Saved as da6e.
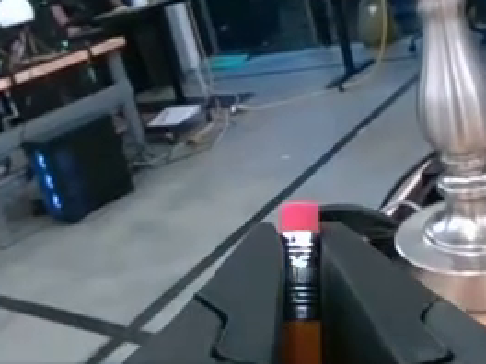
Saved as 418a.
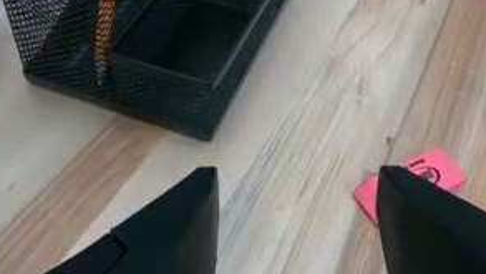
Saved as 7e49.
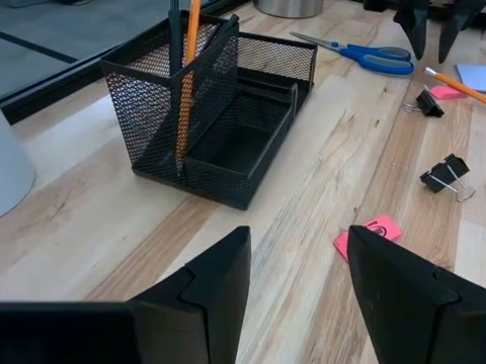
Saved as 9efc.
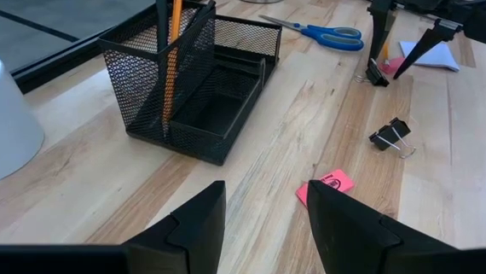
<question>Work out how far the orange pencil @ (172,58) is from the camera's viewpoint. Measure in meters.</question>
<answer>0.21</answer>
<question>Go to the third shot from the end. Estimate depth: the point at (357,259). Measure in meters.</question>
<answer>0.22</answer>
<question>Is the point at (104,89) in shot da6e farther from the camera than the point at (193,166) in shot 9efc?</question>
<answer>yes</answer>
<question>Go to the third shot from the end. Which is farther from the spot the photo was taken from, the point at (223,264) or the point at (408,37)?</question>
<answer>point at (408,37)</answer>
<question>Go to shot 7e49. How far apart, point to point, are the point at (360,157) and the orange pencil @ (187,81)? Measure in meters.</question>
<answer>0.18</answer>
